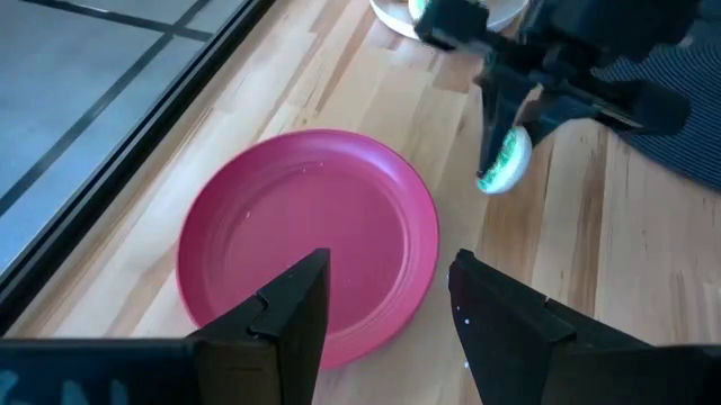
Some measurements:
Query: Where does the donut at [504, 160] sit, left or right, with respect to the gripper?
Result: Right.
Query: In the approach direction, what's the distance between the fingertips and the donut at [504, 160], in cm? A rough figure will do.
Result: ~15 cm.
